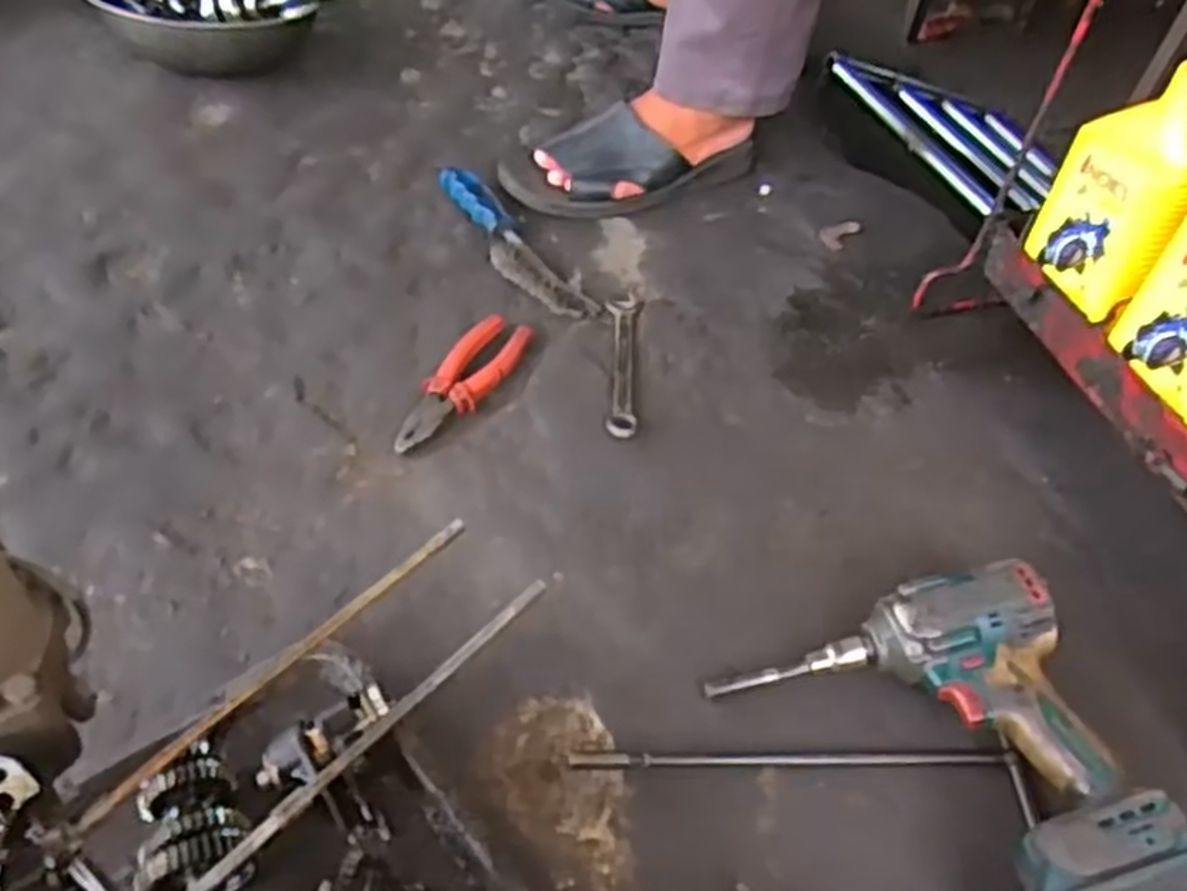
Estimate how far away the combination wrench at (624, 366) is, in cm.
86.1
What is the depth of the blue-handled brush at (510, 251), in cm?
95.7
